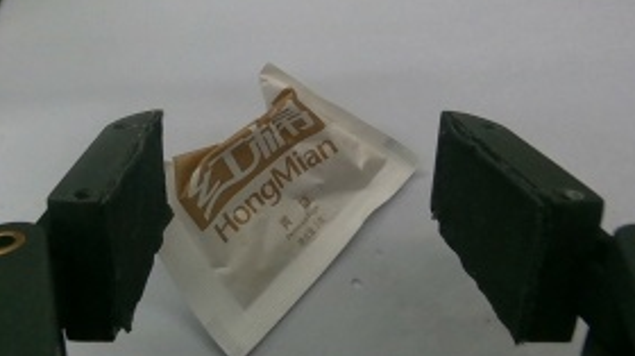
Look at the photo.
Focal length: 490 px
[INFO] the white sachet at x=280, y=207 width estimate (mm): 43
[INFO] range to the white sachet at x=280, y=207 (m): 0.125
